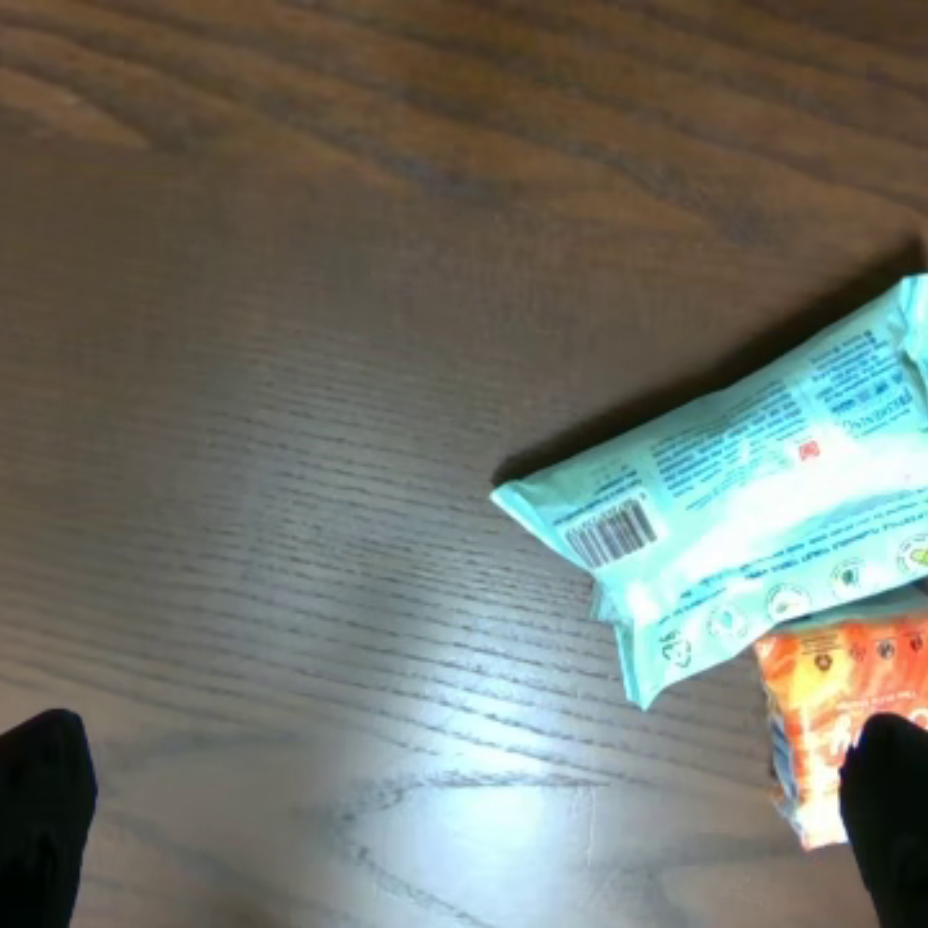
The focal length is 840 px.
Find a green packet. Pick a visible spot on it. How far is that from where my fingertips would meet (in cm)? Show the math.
Where the fingertips would meet: pixel (451, 761), depth ≈ 9.5 cm
Green packet: pixel (790, 498), depth ≈ 22.9 cm
Ahead = object depth − fingertip depth = 22.9 − 9.5 = 13.4 cm
Right of the fingertips ≈ 9.1 cm
Down from the fingertips ≈ -2.4 cm
Total distance = √(ahead² + right² + down²) = √(13.4² + 9.1² + (-2.4)²) = 16.4 cm
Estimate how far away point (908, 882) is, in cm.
8.3
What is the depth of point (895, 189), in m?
0.229
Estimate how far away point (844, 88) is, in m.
0.223
